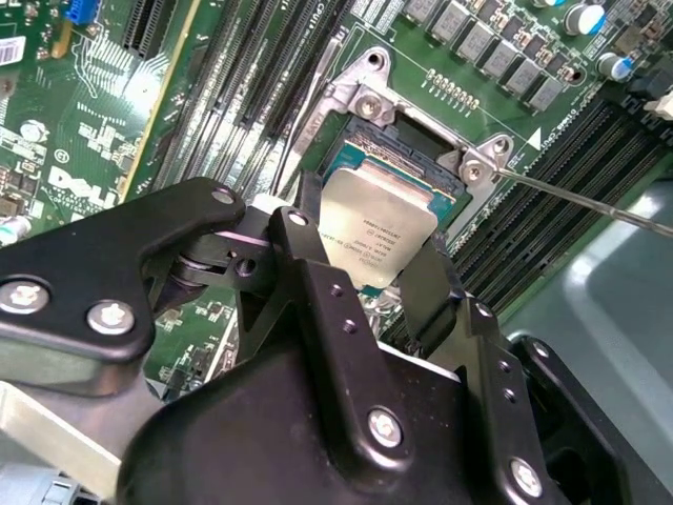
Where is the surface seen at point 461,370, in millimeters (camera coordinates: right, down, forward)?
(30, 29, 98)

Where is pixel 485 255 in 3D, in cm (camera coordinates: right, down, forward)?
(6.4, 0.2, 17.7)

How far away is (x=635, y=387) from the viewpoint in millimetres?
138

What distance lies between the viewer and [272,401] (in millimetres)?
64

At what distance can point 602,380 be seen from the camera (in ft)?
0.489

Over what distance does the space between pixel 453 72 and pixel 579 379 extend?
12.2cm

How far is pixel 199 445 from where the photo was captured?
0.173 ft

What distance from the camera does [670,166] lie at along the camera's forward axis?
0.520ft

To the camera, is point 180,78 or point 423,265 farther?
point 423,265

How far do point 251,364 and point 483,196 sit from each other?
124 millimetres

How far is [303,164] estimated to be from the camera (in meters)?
0.156

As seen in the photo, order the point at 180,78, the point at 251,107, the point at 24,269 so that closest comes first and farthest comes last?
the point at 24,269, the point at 180,78, the point at 251,107

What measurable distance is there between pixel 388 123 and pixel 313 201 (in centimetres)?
4.5

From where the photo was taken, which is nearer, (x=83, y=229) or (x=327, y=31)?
(x=83, y=229)

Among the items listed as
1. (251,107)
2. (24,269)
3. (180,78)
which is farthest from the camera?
(251,107)

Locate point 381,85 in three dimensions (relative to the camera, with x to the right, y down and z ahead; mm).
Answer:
(16, -56, 140)

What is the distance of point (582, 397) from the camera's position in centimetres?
10.0

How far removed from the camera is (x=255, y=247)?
0.102 m

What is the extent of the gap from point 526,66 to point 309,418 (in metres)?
0.127

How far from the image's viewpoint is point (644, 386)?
0.447 ft

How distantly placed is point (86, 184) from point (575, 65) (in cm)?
18.3

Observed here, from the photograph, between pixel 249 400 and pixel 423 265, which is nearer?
pixel 249 400

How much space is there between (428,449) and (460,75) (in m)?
0.119
